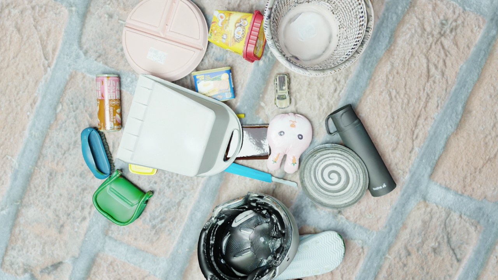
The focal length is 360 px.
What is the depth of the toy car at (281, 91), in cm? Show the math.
Edges: (281, 73), (282, 108)
Real size ~ 9.1 cm
Size in the image = sqrt((282 - 281)**2 + (108 - 73)**2) = 35 px
Distance = focal length * real size / size in the image = 360 * 9.1 / 35 = 93.6 cm
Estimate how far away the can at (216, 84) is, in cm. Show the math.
Edges: (195, 88), (233, 82)
Real size ~ 9.8 cm
Size in the image = sqrt((233 - 195)**2 + (88 - 82)**2) = 38 px
Distance = focal length * real size / size in the image = 360 * 9.8 / 38 = 92.8 cm
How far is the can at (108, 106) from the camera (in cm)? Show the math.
Edges: (107, 74), (110, 131)
Real size ~ 15.0 cm
Size in the image = sqrt((110 - 107)**2 + (131 - 74)**2) = 57 px
Distance = focal length * real size / size in the image = 360 * 15.0 / 57 = 94.7 cm
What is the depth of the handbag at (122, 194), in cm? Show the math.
Edges: (100, 185), (141, 213)
Real size ~ 13.5 cm
Size in the image = sqrt((141 - 100)**2 + (213 - 185)**2) = 50 px
Distance = focal length * real size / size in the image = 360 * 13.5 / 50 = 97.2 cm
